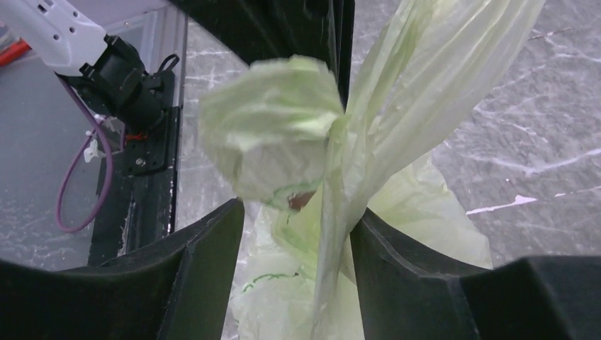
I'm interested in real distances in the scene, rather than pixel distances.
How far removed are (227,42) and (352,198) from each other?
6.9 cm

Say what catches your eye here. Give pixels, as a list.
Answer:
- upright twisted strand (386,134)

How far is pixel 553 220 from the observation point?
32.3 centimetres

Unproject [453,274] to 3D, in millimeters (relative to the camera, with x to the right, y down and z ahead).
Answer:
(31, 22, 63)

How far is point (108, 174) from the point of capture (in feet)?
1.488

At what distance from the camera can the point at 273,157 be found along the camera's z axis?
0.100 m

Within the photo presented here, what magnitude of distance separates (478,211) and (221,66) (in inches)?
17.58

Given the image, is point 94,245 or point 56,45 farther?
point 94,245

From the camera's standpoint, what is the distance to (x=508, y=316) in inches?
1.48

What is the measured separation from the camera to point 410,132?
0.104 m

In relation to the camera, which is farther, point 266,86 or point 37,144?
point 37,144

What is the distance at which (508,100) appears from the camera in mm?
393

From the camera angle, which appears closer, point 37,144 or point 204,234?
point 204,234

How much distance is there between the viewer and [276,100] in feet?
0.309

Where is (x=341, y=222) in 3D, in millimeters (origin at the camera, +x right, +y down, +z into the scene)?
(13, 19, 112)

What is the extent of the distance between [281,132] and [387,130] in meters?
0.036

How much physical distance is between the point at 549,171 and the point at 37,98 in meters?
0.849

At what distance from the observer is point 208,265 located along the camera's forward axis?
99mm
